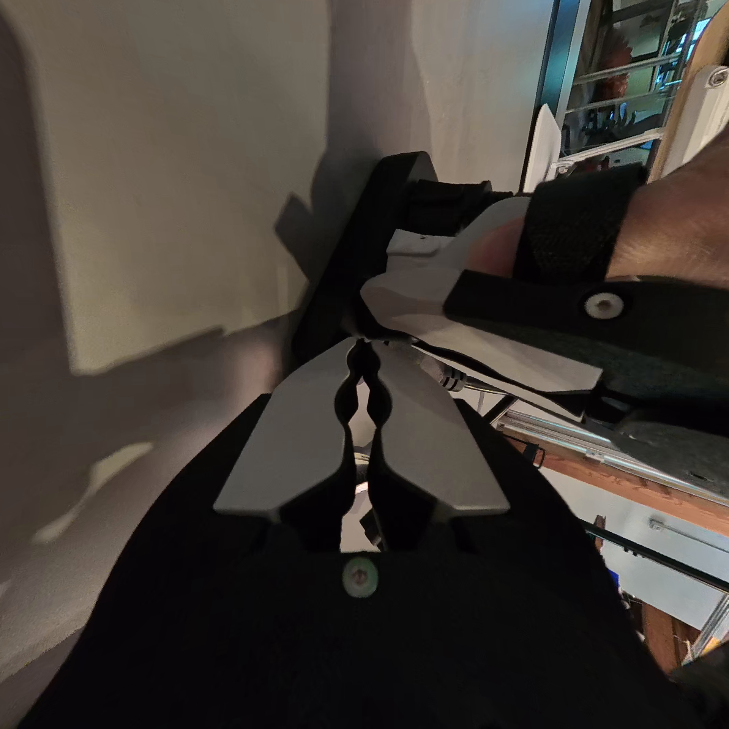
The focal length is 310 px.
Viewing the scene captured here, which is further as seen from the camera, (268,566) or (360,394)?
(360,394)

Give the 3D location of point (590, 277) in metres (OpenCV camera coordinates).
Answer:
(0.054, -0.021, 0.073)

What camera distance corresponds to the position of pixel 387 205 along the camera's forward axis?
0.470ft

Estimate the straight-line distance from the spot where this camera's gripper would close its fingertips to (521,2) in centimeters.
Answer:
32.8

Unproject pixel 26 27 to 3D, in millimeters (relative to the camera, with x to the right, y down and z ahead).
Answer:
(-73, -72, 66)

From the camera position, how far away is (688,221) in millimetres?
64

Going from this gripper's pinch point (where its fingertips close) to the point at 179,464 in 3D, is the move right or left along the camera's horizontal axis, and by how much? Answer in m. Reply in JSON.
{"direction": "left", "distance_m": 0.070}

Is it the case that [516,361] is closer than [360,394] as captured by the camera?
Yes

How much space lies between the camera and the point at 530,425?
3969 mm

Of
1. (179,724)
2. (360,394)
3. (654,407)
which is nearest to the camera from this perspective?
(179,724)

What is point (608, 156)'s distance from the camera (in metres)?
3.581

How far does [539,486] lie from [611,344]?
1.34 inches

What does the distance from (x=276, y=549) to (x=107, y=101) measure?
0.376 feet

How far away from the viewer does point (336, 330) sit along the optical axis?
0.133 metres

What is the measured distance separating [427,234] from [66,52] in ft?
0.409

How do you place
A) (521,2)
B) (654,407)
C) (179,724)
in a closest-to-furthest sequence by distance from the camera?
(179,724) < (654,407) < (521,2)

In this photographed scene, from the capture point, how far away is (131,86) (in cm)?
8.1

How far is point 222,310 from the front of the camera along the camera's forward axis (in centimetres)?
11.5

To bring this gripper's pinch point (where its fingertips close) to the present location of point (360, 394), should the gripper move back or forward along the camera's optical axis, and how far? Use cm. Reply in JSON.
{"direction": "forward", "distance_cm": 5.6}

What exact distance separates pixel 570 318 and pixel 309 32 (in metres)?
0.141

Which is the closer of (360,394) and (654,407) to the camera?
(654,407)

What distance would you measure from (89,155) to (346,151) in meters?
0.101

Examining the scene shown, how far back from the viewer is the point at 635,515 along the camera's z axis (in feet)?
12.616

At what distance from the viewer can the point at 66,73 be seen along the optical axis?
72 millimetres

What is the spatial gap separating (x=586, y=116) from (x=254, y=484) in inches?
214.85

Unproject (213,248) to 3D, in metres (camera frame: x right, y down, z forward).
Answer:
(-0.053, -0.041, 0.107)

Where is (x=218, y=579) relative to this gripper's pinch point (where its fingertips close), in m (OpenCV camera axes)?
(-0.023, 0.042, -0.095)
